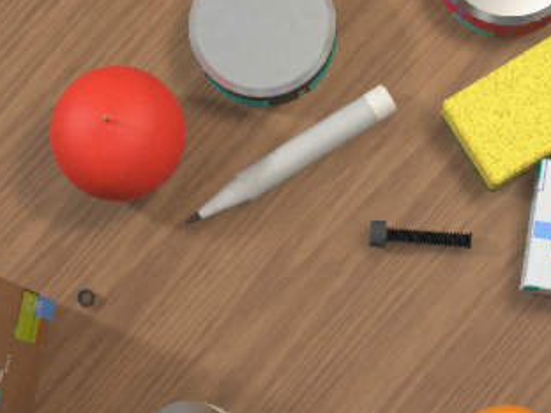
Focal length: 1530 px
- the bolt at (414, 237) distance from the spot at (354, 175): 5 cm
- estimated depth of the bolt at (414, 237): 88 cm
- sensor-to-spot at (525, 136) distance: 86 cm
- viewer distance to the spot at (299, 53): 88 cm
